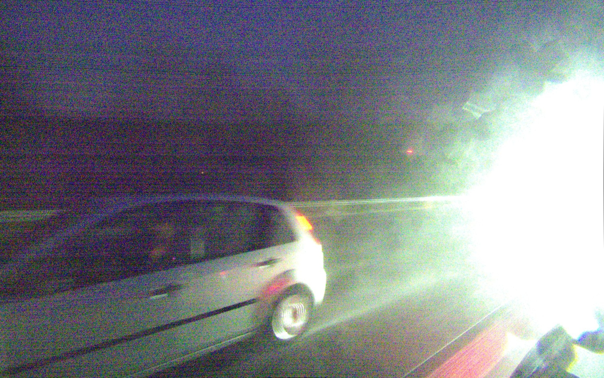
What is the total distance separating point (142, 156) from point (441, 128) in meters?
35.0

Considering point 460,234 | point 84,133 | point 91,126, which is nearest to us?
point 460,234

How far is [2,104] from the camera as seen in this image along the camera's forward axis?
14.0 meters

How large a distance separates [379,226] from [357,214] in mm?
4724

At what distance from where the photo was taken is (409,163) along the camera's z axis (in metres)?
32.0

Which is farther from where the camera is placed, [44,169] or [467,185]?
[467,185]

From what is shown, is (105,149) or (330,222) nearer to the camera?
(330,222)

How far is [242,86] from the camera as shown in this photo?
1.28 metres

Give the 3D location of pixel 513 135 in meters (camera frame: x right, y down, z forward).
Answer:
(40.45, -8.95, 58.50)

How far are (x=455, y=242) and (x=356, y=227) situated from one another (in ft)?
12.1

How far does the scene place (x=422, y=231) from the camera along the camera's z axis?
34.1 feet

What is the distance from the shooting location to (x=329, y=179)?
25804mm

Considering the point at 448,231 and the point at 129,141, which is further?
the point at 129,141

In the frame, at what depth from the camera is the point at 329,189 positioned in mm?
25943

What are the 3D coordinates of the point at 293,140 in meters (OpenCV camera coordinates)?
(-0.36, -3.93, 28.47)

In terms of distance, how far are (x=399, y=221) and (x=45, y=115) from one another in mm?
17709

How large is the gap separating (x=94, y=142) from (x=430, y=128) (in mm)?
32941

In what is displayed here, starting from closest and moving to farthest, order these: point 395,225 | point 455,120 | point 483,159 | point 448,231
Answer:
point 448,231 → point 395,225 → point 455,120 → point 483,159

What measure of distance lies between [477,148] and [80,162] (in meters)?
53.6

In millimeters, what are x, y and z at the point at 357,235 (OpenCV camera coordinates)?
(1775, 1453, 9362)

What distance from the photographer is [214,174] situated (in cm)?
2084

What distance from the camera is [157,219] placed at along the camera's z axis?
2.58 meters

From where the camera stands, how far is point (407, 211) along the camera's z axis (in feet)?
62.5
